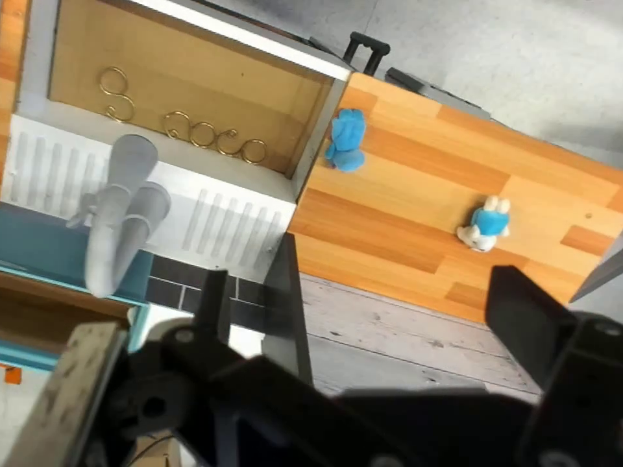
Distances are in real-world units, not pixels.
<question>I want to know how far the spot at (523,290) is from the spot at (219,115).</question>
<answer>They're about 21.1 inches apart.</answer>
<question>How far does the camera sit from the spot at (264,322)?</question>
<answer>Depth: 22.6 inches.</answer>
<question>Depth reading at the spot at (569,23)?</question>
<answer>Roughly 44.0 inches.</answer>
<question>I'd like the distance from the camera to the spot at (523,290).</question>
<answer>Estimated at 5.5 inches.</answer>
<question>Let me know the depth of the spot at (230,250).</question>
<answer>About 23.6 inches from the camera.</answer>
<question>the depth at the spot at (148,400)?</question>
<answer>Close to 3.9 inches.</answer>
